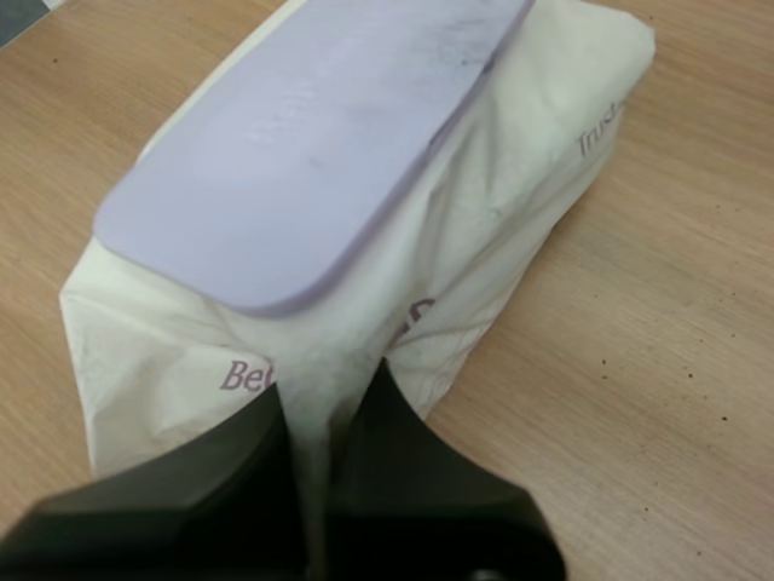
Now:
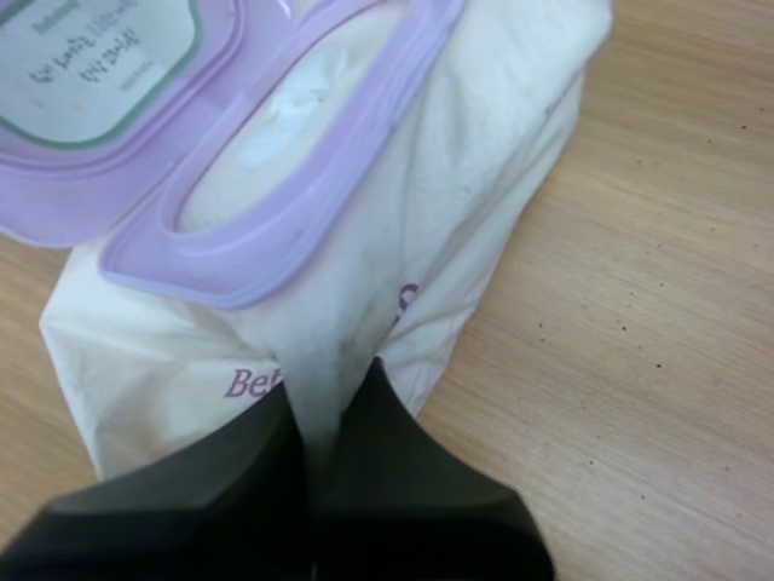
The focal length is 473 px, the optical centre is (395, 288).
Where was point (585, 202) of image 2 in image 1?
[659, 242]
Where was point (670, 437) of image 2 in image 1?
[732, 494]
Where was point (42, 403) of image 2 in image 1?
hidden
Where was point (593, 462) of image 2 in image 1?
[647, 509]
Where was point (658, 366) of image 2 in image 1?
[724, 418]
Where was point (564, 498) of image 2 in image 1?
[615, 541]
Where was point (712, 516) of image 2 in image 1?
out of view
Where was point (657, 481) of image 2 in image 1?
[715, 538]
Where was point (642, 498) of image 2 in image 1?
[698, 554]
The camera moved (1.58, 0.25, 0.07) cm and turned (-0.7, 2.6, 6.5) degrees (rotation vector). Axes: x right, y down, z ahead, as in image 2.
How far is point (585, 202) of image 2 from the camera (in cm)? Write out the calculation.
Same point in image 1: (659, 242)
Lens distortion: small
With the camera's turn undone = (659, 242) rotated by (0.7, -2.6, -6.5) degrees = (625, 210)
Parallax in x = 625 - 585 = 40 px
Pixels from centre = 625 - 395 = 230 px
Depth = (focal length · move right - pixels from centre · move ahead) / parallax = (473 · 1.58 - 230 · 0.07) / 40 = (747.34 - 16.1) / 40 = 731.24 / 40 = 18.3 cm
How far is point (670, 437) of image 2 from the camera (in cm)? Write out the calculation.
Same point in image 1: (732, 494)
Lens distortion: small
With the camera's turn undone = (732, 494) rotated by (0.7, -2.6, -6.5) degrees = (719, 444)
Parallax in x = 719 - 670 = 49 px
Pixels from centre = 719 - 395 = 324 px
Depth = (focal length · move right - pixels from centre · move ahead) / parallax = (473 · 1.58 - 324 · 0.07) / 49 = (747.34 - 22.68) / 49 = 724.66 / 49 = 14.8 cm
